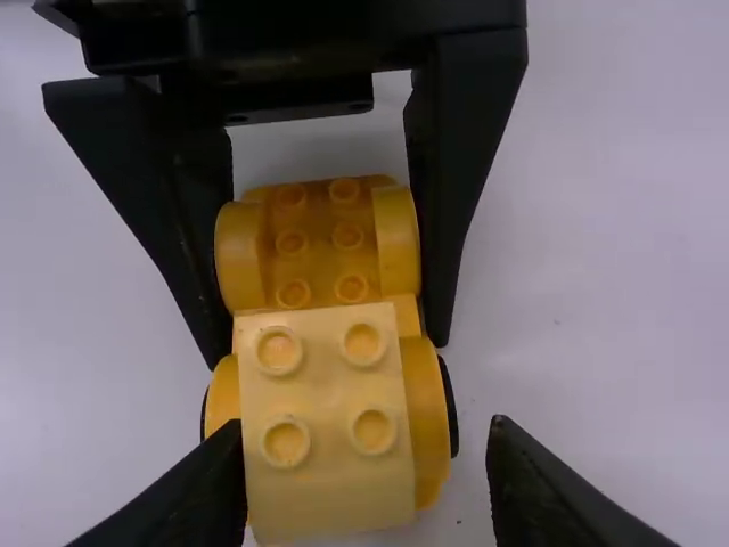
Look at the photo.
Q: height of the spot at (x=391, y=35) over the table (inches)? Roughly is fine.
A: 3 inches
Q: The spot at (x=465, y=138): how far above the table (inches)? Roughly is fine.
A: 2 inches
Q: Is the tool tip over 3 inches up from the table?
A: no
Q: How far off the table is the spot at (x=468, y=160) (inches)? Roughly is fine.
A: 2 inches
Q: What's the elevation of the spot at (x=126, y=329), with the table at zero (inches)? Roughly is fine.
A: 0 inches
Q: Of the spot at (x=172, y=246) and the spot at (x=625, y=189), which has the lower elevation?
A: the spot at (x=625, y=189)
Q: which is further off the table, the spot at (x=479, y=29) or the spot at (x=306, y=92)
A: the spot at (x=479, y=29)
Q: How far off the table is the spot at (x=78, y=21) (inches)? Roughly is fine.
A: 3 inches
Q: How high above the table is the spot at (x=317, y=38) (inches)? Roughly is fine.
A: 3 inches
